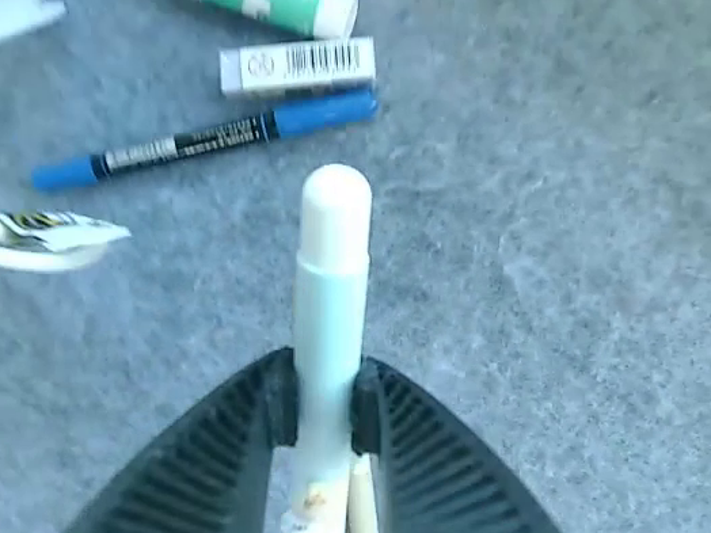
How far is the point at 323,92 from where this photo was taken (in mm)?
244

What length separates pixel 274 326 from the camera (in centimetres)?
24.9

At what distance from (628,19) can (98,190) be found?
0.23 m

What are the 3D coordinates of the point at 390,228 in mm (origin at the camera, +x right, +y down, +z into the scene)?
(14, -15, 247)

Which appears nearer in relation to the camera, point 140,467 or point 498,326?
point 140,467

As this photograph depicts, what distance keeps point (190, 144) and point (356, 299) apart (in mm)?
160

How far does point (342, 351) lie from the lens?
0.11 m

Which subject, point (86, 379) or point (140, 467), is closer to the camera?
point (140, 467)

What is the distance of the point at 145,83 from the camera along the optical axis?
25.0cm

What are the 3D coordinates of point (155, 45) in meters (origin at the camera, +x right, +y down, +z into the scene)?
(-0.082, -0.090, 0.250)

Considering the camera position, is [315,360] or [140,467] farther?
[315,360]

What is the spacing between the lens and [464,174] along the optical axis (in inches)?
9.72

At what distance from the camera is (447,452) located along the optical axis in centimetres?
9.7

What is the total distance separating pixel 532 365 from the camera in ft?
0.81

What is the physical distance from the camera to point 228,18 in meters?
0.25

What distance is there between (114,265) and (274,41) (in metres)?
0.11

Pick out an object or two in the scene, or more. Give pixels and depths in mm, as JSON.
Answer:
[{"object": "pale marker", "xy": [330, 280], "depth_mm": 106}]

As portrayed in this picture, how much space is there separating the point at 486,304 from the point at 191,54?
157 mm
